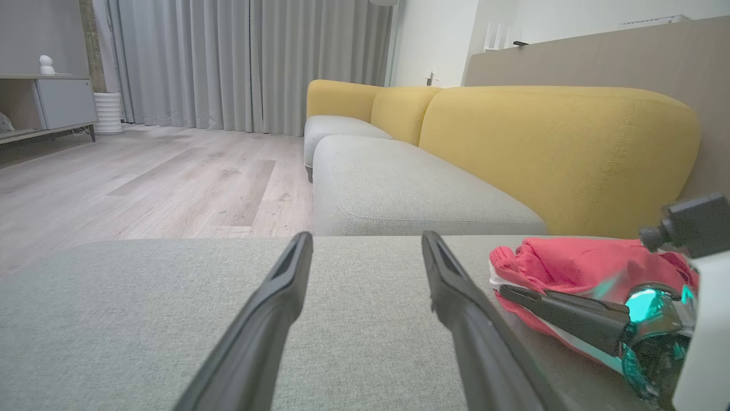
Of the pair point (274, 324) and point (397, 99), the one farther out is point (397, 99).
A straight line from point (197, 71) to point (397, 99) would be 2.4 meters long.
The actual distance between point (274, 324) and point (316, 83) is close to 2.9 meters.
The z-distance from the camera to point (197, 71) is 3.0 meters.
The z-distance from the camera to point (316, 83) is 2.6 meters.
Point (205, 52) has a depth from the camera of 2.9 meters.
